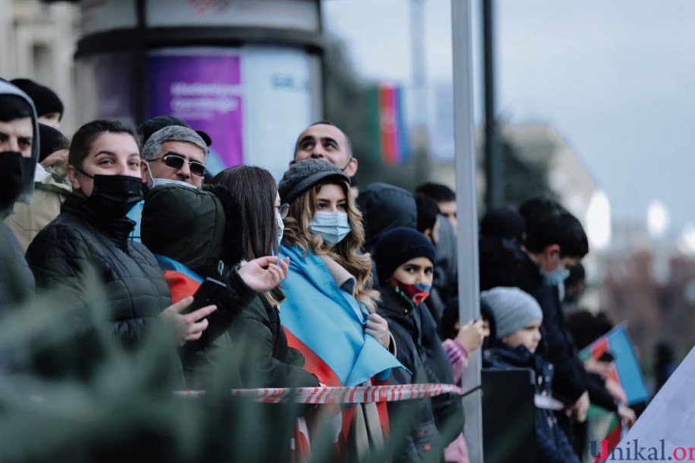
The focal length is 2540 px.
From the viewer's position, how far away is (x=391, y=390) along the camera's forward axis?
881cm

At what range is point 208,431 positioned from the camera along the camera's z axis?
285cm

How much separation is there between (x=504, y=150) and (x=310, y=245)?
53.4m

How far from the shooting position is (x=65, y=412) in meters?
2.59

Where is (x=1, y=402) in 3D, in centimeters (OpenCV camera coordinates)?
(-35, 17, 256)

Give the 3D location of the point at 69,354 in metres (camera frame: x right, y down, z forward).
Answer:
(-0.31, 0.14, 2.82)

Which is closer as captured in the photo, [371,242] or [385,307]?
[385,307]

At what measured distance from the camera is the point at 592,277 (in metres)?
78.1

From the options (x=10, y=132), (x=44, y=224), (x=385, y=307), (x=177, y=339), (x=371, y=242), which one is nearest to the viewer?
(x=177, y=339)

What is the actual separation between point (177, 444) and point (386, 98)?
196 feet

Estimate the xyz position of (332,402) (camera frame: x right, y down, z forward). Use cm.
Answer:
(-3, 35, 516)

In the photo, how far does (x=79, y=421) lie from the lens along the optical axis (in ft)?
8.52

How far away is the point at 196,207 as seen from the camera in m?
7.76

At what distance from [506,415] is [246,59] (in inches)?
438

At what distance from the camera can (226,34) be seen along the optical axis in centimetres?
2084

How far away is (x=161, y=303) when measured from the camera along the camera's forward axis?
23.4 feet

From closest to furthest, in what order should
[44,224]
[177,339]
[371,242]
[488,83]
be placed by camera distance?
[177,339], [44,224], [371,242], [488,83]

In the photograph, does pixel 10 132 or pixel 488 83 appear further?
pixel 488 83

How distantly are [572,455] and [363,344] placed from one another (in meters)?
3.36

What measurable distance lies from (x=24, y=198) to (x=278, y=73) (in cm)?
1542

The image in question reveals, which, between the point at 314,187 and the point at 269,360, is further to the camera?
the point at 314,187

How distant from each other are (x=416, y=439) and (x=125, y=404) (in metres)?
1.07

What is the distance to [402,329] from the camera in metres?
10.1
